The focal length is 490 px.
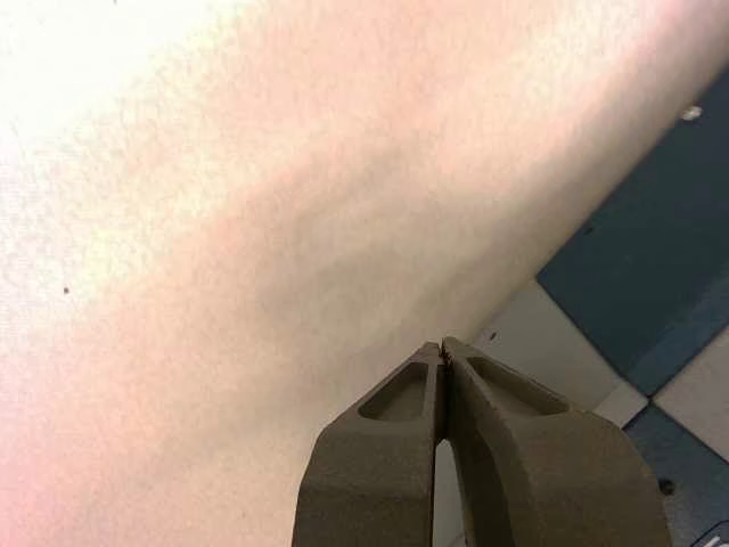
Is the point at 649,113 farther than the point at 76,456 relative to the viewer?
No

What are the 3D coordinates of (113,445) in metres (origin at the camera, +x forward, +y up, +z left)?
(0.225, -0.076, 0.110)

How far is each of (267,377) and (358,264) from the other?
0.063 m

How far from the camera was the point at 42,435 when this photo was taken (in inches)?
8.87

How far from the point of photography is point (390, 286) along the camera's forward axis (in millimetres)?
196

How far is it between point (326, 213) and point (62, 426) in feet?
0.493

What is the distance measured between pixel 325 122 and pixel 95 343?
0.131 metres

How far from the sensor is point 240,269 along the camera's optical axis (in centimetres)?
19.7

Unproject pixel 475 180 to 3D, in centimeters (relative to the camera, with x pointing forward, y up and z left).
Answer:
(18.1, 3.5, -4.2)

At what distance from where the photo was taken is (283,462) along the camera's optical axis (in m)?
0.225

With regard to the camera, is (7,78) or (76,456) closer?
(7,78)

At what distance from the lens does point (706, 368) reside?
111 millimetres

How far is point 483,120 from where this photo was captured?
17.4 cm

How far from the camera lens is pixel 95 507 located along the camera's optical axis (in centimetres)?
23.7

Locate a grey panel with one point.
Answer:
(723, 375)

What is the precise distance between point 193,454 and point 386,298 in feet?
0.372

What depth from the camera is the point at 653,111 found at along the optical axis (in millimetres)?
170

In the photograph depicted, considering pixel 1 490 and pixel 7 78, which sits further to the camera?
pixel 1 490
